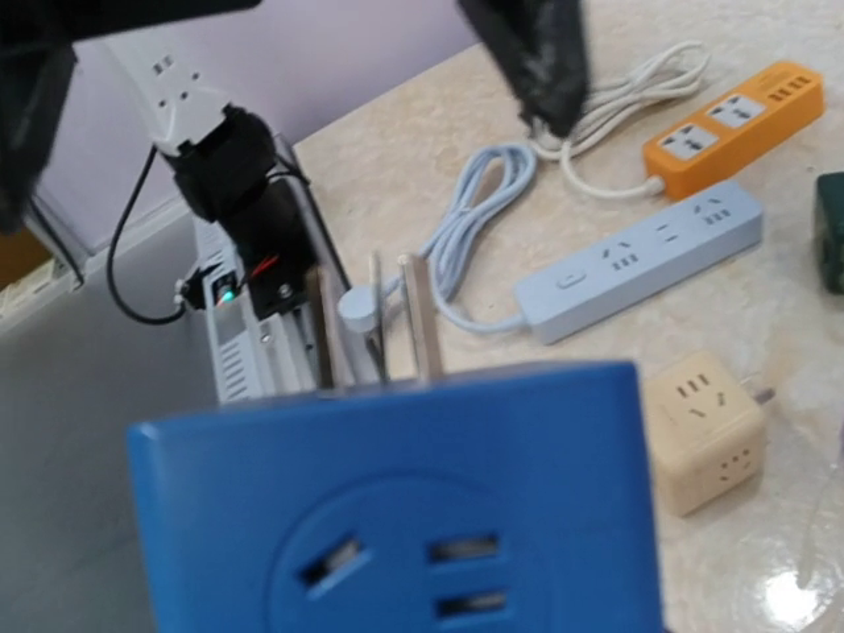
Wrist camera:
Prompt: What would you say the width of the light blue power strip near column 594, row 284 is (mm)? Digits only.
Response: 47

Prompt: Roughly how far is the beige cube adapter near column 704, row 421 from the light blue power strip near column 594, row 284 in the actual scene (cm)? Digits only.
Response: 14.1

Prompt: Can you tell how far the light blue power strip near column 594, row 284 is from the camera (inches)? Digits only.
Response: 16.6

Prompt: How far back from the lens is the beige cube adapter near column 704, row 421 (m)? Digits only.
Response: 0.302

